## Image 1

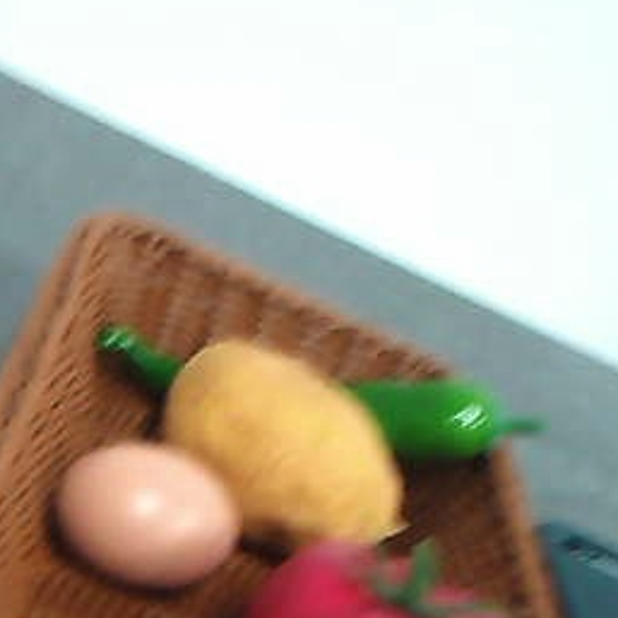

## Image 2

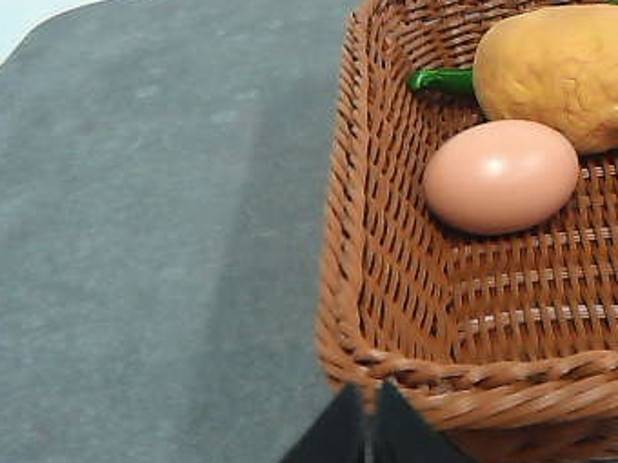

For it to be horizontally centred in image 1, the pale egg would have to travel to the right.
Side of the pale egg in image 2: right.
